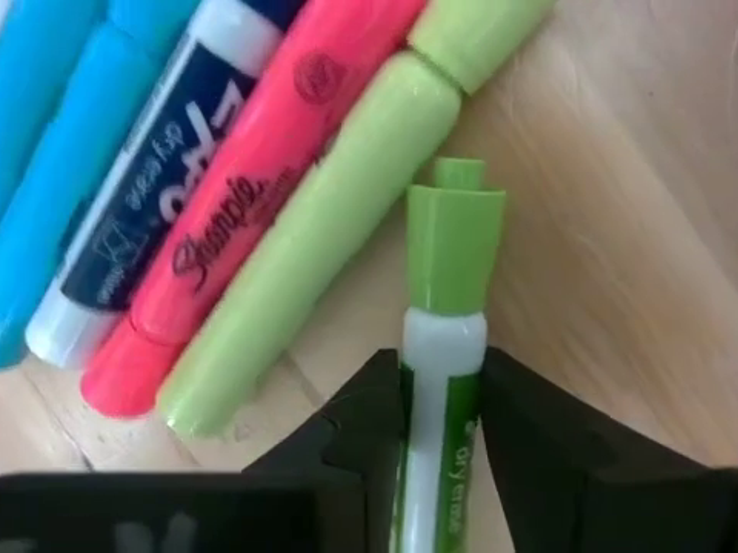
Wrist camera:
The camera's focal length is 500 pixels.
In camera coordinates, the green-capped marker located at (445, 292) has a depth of 9 centimetres.
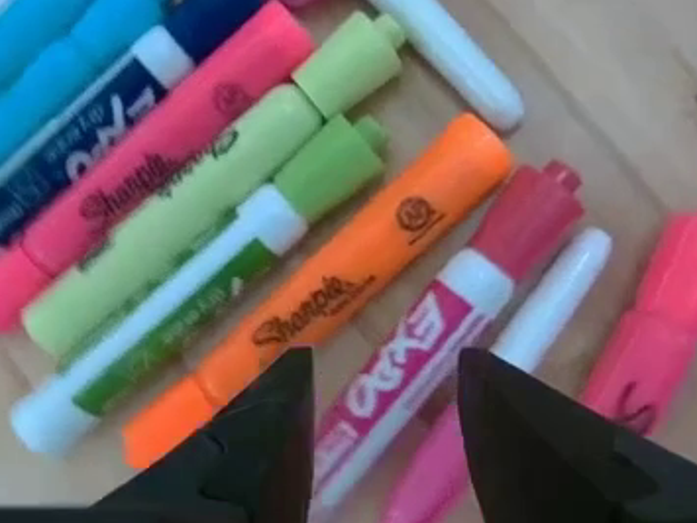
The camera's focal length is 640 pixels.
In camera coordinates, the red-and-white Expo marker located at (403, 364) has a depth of 15 centimetres.
